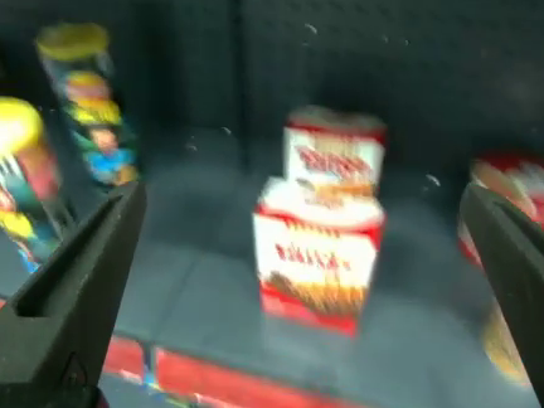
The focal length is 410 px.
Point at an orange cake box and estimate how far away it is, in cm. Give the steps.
Position in the image: (317, 231)
Opposite edges: (256, 241), (373, 268)
Size in pixels = √((373 − 256)² + (268 − 241)²) = 120 px
Physical size ≈ 10.3 cm
Distance = focal length × physical size ÷ size in pixels = 410 × 10.3 ÷ 120 = 35.2 cm
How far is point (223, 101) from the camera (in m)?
0.561
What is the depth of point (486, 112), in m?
0.483
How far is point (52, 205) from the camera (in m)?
0.349
